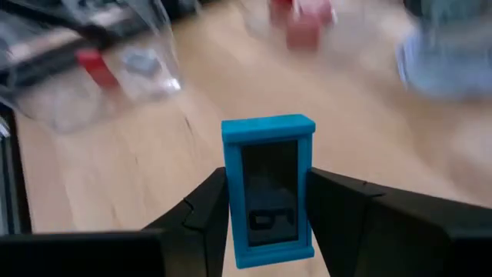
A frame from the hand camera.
The blue rectangle seen at 270,133 is how far from the small digit display seen at 269,158? Use mm. Roughly is fine. Format: JSON
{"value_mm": 10}
Estimate the small digit display's real width, not how big it looks in the image. Use mm. Roughly is fine. Format: JSON
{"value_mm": 21}
